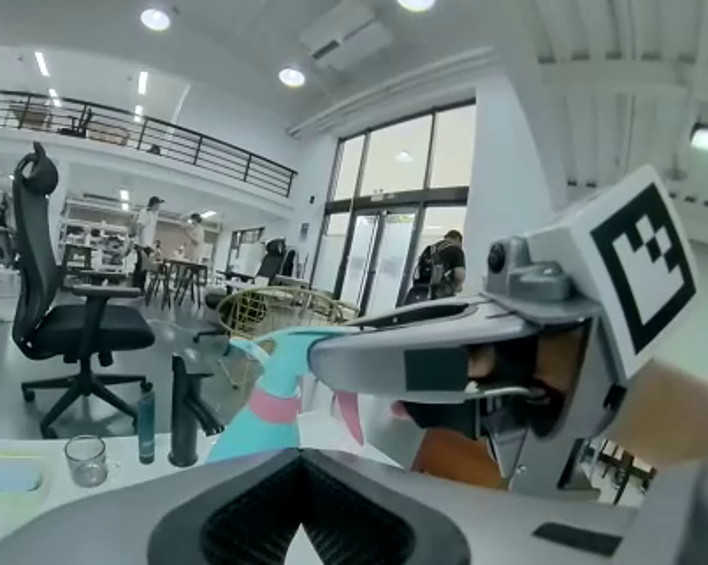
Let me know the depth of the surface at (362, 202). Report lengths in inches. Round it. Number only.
210
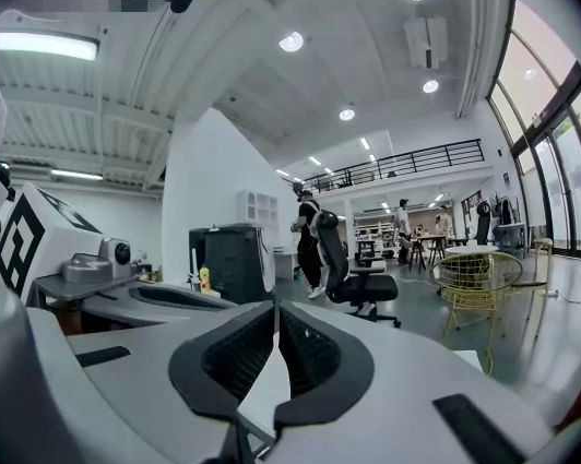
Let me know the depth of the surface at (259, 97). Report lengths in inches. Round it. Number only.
162
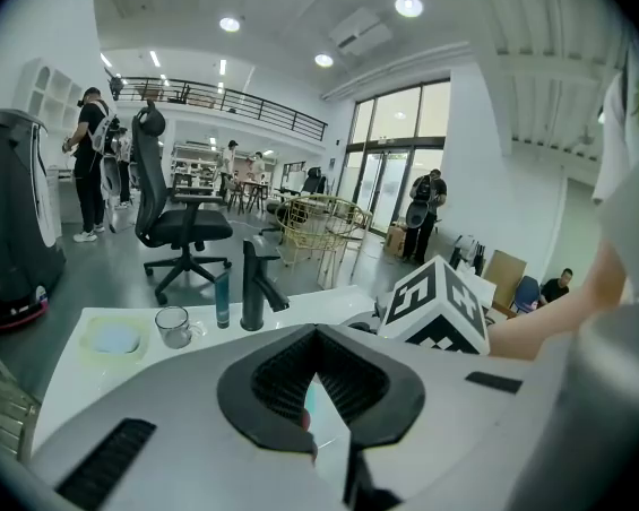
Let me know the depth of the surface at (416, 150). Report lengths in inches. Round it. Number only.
134
